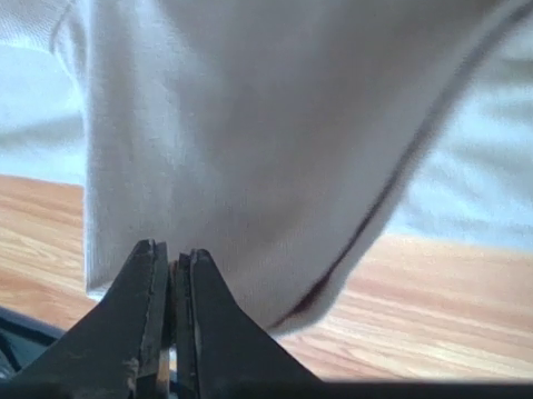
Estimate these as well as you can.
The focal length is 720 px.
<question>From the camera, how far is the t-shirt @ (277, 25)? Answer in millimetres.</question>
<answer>229 mm</answer>
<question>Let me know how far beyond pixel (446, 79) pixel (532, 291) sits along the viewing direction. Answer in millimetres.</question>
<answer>56 mm</answer>
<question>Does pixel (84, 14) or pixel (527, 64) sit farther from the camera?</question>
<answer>Pixel (84, 14)</answer>
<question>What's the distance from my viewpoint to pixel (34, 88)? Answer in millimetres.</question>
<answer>328 mm</answer>
